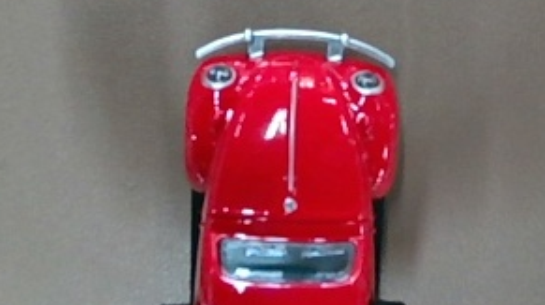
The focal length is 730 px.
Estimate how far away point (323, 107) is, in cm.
14.6
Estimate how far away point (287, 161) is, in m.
0.143
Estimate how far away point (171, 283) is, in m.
0.177
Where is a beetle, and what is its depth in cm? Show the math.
Location: (293, 126)
Endpoints: (192, 268), (377, 270)
Size in the image = √((377 − 192)² + (270 − 268)²) = 185 px
Actual size ≈ 3.7 cm
Depth = focal length × actual size ÷ size in the image = 730 × 3.7 ÷ 185 = 14.6 cm
